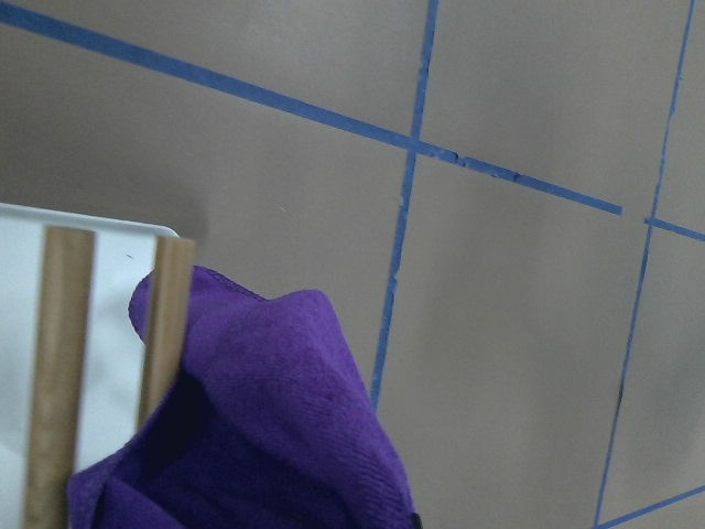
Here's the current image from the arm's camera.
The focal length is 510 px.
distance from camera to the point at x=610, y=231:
23 in.
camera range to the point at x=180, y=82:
12 in.
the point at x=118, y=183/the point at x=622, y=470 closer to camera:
The point at x=118, y=183.
